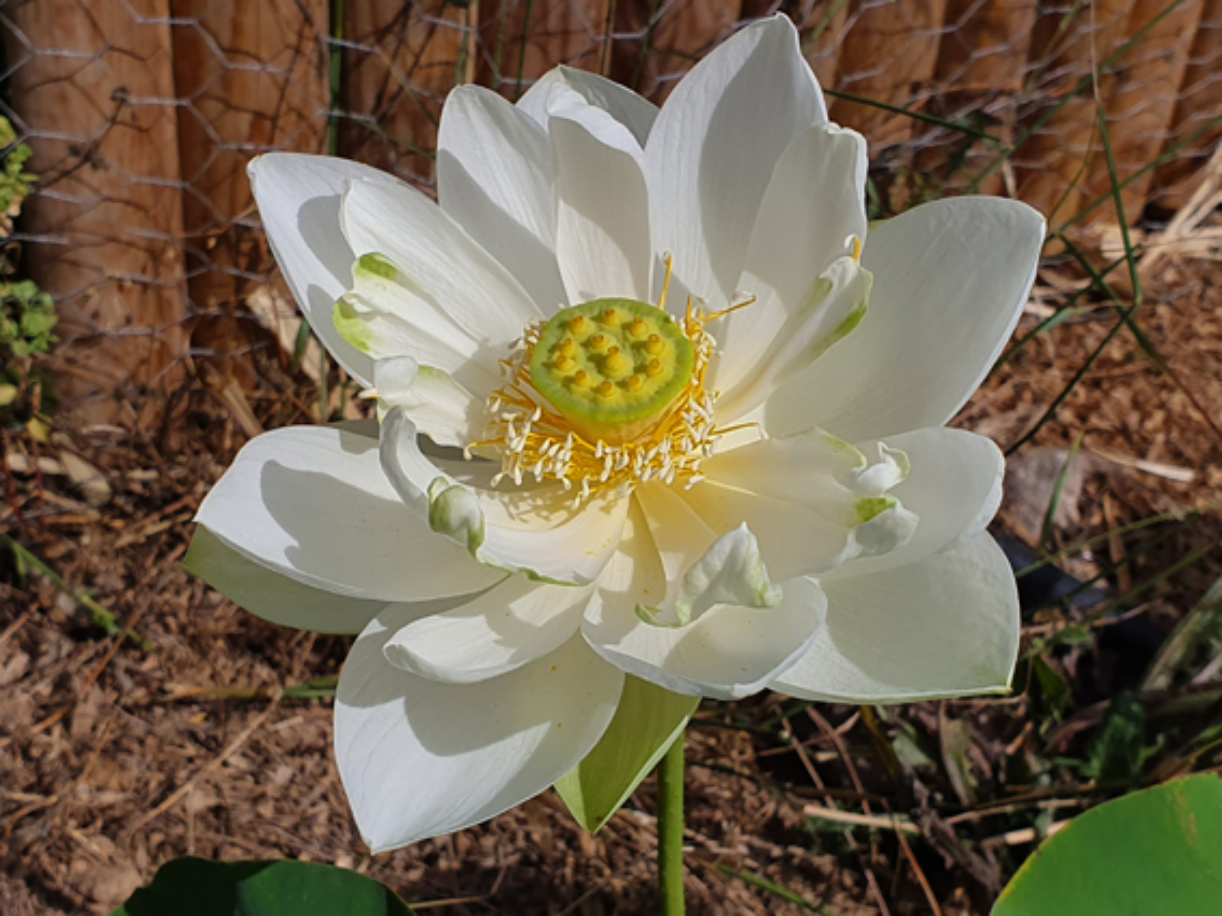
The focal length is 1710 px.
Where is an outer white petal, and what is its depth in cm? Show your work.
Position in the image: (332, 520)
Endpoints: (227, 473), (485, 587)
Size in pixels = sqrt((485 - 227)^2 + (587 - 473)^2) = 282 px
Actual size ≈ 6.0 cm
Distance from the camera = focal length * actual size / size in pixels = 1710 * 6.0 / 282 = 36.4 cm
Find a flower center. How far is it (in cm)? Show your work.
Position in the image: (606, 399)
Endpoints: (468, 449), (738, 307)
Size in pixels = sqrt((738 - 468)^2 + (449 - 307)^2) = 305 px
Actual size ≈ 6.7 cm
Distance from the camera = focal length * actual size / size in pixels = 1710 * 6.7 / 305 = 37.6 cm
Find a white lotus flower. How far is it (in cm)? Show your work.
Position in the image: (626, 432)
Endpoints: (251, 606), (1039, 231)
Size in pixels = sqrt((1039 - 251)^2 + (606 - 231)^2) = 873 px
Actual size ≈ 18.6 cm
Distance from the camera = focal length * actual size / size in pixels = 1710 * 18.6 / 873 = 36.4 cm
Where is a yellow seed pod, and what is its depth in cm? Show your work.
Position in the image: (613, 367)
Endpoints: (531, 373), (695, 358)
Size in pixels = sqrt((695 - 531)^2 + (373 - 358)^2) = 165 px
Actual size ≈ 3.6 cm
Distance from the camera = focal length * actual size / size in pixels = 1710 * 3.6 / 165 = 37.3 cm
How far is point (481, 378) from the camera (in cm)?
39.2
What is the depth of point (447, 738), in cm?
35.3
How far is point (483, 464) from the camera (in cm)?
39.1
